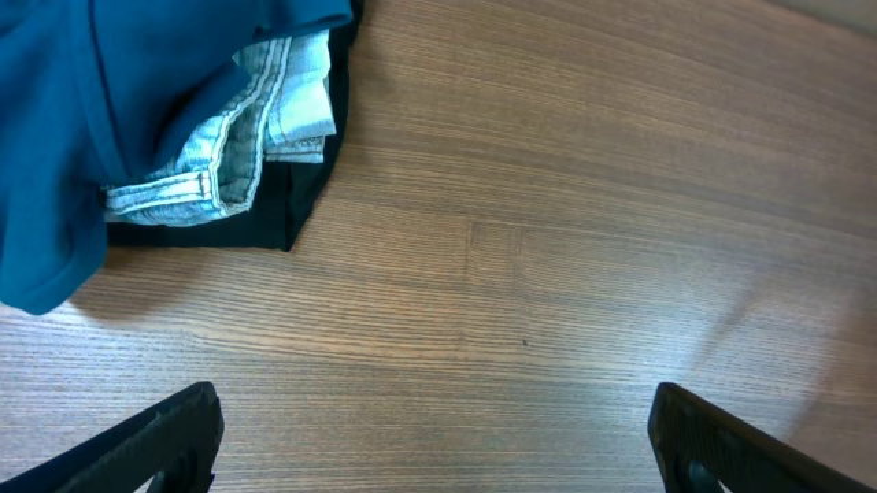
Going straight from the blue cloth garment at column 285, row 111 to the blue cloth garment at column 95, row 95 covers 0.085 m.
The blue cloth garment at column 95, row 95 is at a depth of 0.158 m.
